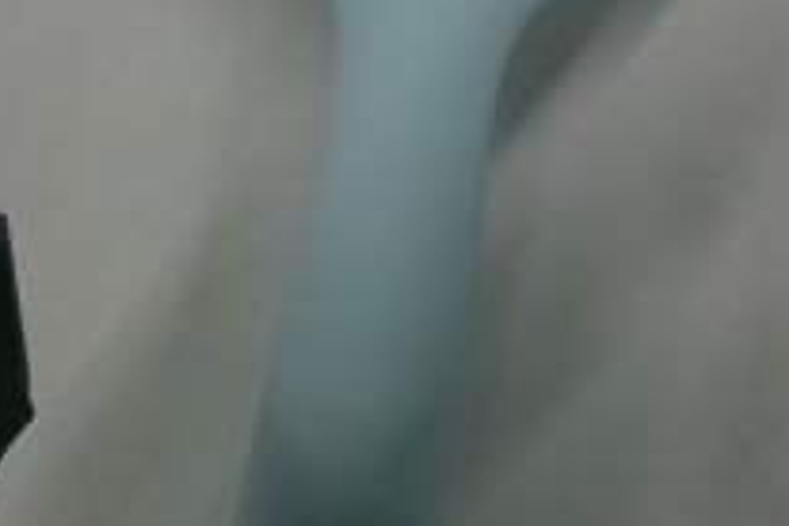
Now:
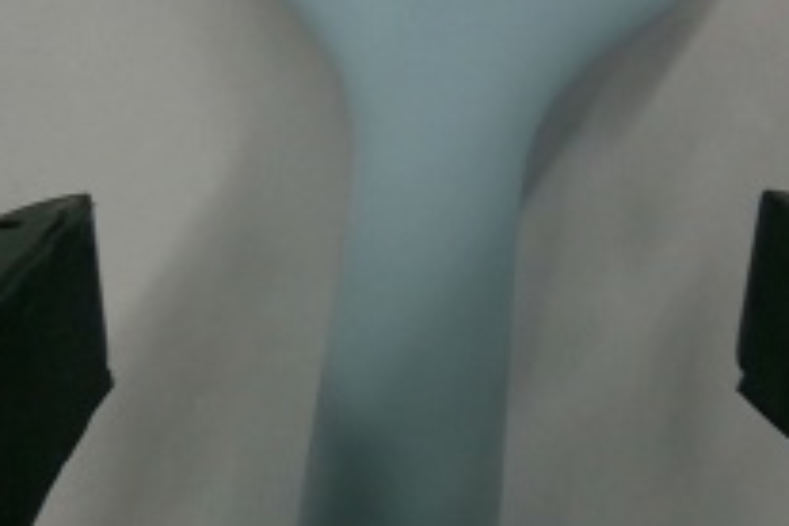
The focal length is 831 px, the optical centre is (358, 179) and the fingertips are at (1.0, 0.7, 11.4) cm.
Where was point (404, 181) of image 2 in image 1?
[378, 115]
